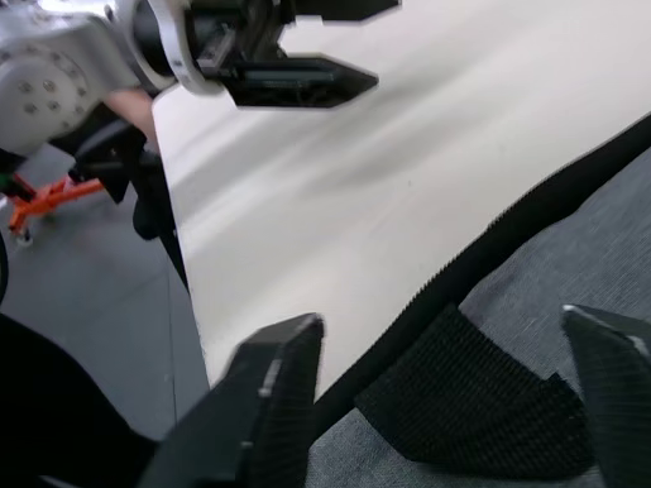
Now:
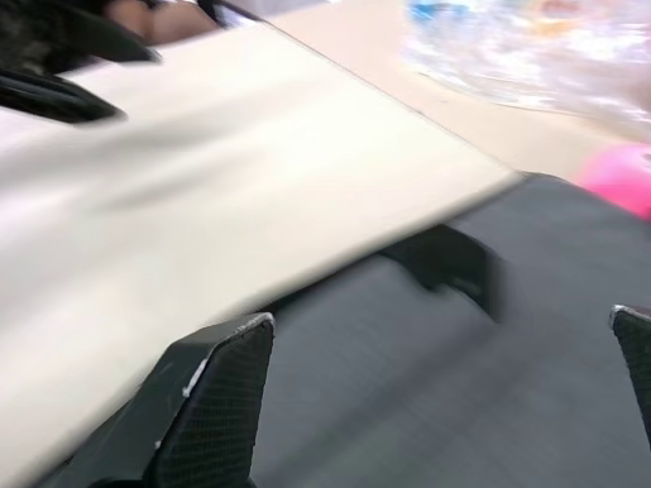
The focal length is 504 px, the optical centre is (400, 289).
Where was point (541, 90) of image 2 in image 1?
out of view
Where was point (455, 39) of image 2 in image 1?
out of view
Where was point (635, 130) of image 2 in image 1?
out of view
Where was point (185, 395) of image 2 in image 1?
on the gripper
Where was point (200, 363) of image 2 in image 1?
on the gripper
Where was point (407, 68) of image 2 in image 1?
out of view
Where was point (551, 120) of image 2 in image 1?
out of view
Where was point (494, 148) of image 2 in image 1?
out of view
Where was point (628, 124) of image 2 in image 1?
out of view
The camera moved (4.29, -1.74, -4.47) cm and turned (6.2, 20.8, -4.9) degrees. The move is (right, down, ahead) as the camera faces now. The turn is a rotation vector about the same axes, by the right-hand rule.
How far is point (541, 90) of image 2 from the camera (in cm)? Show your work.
Match in image 1: out of view, so can't triangulate
Depth by eye: about 43.9 cm
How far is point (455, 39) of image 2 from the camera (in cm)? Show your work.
Match in image 1: out of view, so can't triangulate
Depth by eye: about 52.2 cm
